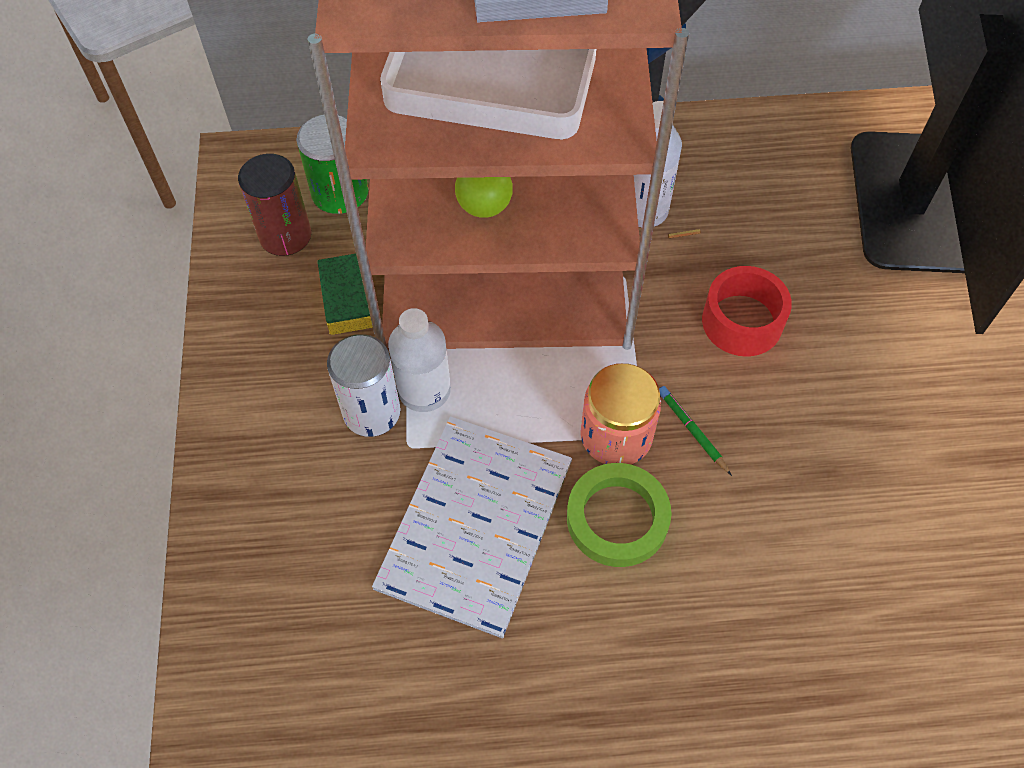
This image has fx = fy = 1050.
sensor-to-can at (364,384) distance - 1.09 m.
sensor-to-pen at (693,428) distance - 1.18 m.
sensor-to-monitor at (961,148) distance - 1.22 m.
sensor-to-sponge at (343,294) distance - 1.25 m.
sensor-to-pixel (586,710) distance - 1.05 m.
sensor-to-pixel (391,104) distance - 0.99 m.
distance from camera to pixel (895,241) - 1.31 m.
closer to camera (pixel (414,294) vs pixel (378,361)) - Pixel (378,361).
